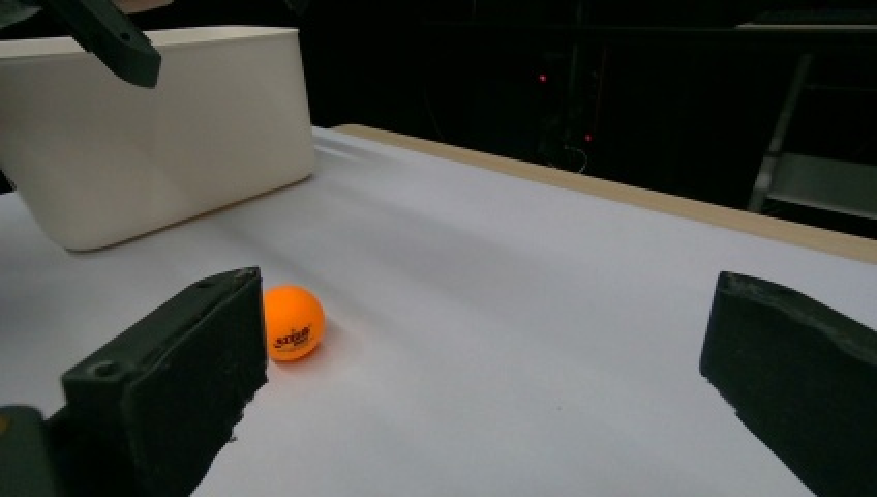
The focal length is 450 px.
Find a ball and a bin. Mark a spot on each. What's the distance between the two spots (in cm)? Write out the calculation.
Ball: at (292, 322), depth ~ 23.0 cm
Bin: at (156, 129), depth ~ 35.7 cm
Gap across the image ~ 20.1 cm
Depth gap = 35.7 - 23.0 = 12.7 cm
Total distance = sqrt(gap across the image**2 + depth gap**2) = sqrt(20.1**2 + 12.7**2) = 23.8 cm
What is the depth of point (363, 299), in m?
0.296
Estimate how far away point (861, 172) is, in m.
1.266
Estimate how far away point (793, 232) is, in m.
0.384
